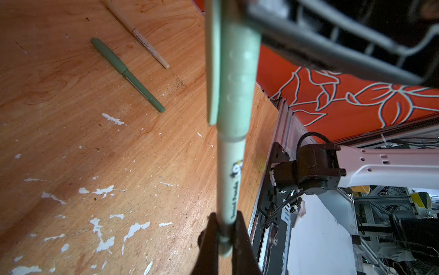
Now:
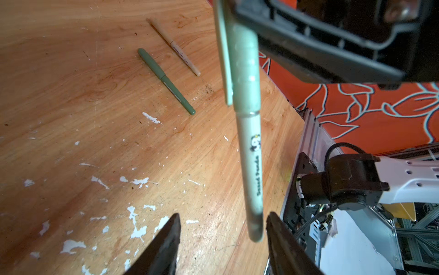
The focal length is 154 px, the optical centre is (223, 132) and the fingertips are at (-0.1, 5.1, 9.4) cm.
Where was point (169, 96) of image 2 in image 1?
[133, 93]
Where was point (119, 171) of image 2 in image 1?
[77, 182]
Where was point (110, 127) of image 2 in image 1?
[61, 133]
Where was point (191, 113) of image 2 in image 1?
[160, 111]
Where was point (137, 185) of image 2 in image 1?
[100, 195]
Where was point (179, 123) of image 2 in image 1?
[147, 122]
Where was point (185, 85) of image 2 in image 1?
[152, 79]
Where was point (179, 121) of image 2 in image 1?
[147, 121]
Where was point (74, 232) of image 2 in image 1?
[25, 257]
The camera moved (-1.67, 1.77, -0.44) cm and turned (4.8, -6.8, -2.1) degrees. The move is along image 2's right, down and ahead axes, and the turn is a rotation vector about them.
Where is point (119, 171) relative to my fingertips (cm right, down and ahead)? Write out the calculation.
Same point in image 1: (77, 182)
Lens distortion: small
Corrected for the turn = (77, 182) rotated by (-4.8, 6.8, 2.1) degrees = (103, 186)
Disparity in x = 103 − 119 = -16 px
Pixels from centre = 103 − 223 = -120 px
Depth = (focal length × move right − pixels from centre × move ahead) ÷ disparity = (154 × (-1.67) − (-120) × (-0.44)) ÷ (-16) = (-257.18 − 52.8) ÷ (-16) = -309.98 ÷ (-16) = 19.4 cm
Right of the camera ≈ -13.1 cm
Down from the camera ≈ 4.6 cm
From the fingertips = (right, down, depth) − fingertips = (-13.1, 4.6, 19.4) − (-0.1, 5.1, 9.4) = (-13.0, -0.5, 10.0) cm
If I closed now, would that point be between the fingertips? no
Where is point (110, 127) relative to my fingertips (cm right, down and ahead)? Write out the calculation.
Same point in image 1: (61, 133)
Lens distortion: small
Corrected for the turn = (61, 133) rotated by (-4.8, 6.8, 2.1) degrees = (95, 140)
Disparity in x = 95 − 110 = -15 px
Pixels from centre = 95 − 223 = -128 px
Depth = (focal length × move right − pixels from centre × move ahead) ÷ disparity = (154 × (-1.67) − (-128) × (-0.44)) ÷ (-15) = (-257.18 − 56.32) ÷ (-15) = -313.5 ÷ (-15) = 20.9 cm
Right of the camera = (x − centre x) × depth ÷ focal length = (110 − 223) × 20.9 ÷ 154 = -15.3 cm
Down from the camera = (y − centre y) × depth ÷ focal length = (127 − 132) × 20.9 ÷ 154 = -0.7 cm
From the fingertips = (right, down, depth) − fingertips = (-15.3, -0.7, 20.9) − (-0.1, 5.1, 9.4) = (-15.2, -5.8, 11.5) cm
If I closed now, would that point be between the fingertips? no
